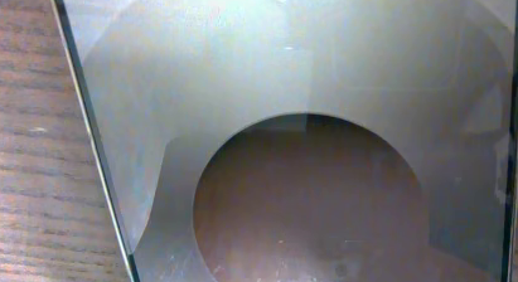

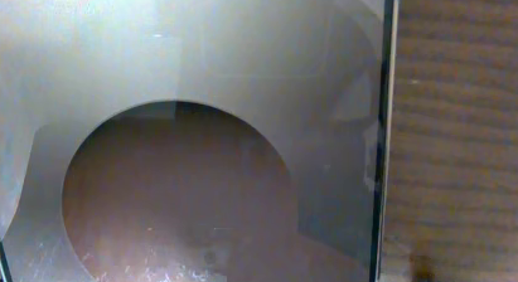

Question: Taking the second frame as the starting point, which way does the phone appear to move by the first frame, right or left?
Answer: right

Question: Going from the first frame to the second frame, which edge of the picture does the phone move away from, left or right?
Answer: right

